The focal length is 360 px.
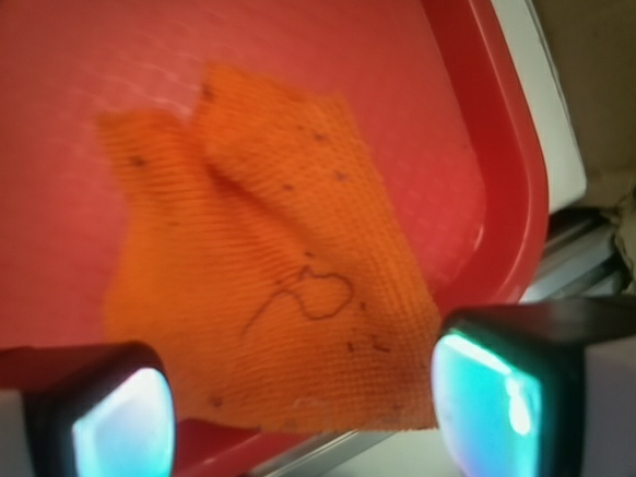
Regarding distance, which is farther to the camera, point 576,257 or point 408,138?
point 576,257

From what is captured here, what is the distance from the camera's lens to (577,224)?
0.548 ft

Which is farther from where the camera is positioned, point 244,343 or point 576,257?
point 576,257

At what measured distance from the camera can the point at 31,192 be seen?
10.2cm

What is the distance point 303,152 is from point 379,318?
1.95 inches

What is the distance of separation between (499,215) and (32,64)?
0.554 ft

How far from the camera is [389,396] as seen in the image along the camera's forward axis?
0.337 ft

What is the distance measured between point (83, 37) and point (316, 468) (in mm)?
168

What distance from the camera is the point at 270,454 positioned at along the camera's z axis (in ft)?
0.37

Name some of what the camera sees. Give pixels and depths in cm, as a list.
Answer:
- orange cloth (266, 286): 9.9 cm
- red tray (457, 144): 13.9 cm

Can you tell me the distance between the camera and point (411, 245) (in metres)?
0.14

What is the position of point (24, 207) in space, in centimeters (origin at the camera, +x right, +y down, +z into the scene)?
(-8.9, -0.9, 10.2)

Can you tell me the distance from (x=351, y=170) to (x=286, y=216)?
0.064 feet

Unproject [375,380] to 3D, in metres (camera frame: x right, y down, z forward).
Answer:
(0.016, 0.041, 0.103)

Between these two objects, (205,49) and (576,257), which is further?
(576,257)

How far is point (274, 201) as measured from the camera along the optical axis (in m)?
0.09

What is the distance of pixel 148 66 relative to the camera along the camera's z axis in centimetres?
10.9

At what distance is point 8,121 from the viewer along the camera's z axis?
0.325 ft
